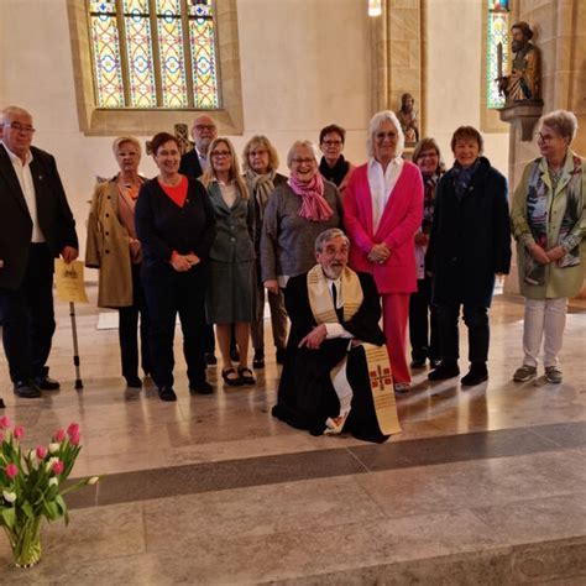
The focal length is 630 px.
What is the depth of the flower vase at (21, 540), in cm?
198.2
